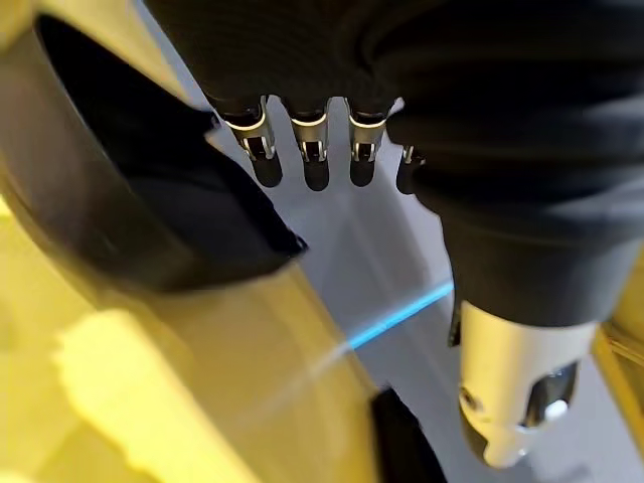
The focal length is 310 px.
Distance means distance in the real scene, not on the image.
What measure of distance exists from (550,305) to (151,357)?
0.14 m

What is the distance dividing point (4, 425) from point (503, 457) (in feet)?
0.44

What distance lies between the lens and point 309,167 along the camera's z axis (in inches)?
7.62

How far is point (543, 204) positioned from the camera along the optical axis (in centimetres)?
5.1

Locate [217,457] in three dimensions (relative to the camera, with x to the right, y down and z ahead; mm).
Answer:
(-44, 79, 127)

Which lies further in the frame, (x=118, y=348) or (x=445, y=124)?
(x=118, y=348)

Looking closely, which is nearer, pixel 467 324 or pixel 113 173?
pixel 467 324

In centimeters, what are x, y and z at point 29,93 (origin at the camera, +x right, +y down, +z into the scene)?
(-10.7, -6.0, 11.2)

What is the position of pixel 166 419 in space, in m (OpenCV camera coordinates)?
(-0.060, 0.059, 0.118)

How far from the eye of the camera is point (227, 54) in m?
0.07

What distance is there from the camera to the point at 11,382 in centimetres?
8.6

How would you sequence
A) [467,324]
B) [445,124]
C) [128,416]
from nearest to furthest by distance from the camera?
[445,124], [467,324], [128,416]

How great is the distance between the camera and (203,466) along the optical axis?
12.0 cm

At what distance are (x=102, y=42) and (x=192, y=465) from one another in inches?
8.22

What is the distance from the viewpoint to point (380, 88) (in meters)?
0.07

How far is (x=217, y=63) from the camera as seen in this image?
77mm

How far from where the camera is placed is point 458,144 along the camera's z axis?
53mm

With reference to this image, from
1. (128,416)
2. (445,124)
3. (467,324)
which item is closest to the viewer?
(445,124)

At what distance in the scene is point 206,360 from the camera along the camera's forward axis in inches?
6.00

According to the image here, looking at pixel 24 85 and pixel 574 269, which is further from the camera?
pixel 24 85

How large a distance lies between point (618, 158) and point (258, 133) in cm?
13.4

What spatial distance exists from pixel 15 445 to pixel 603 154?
140mm
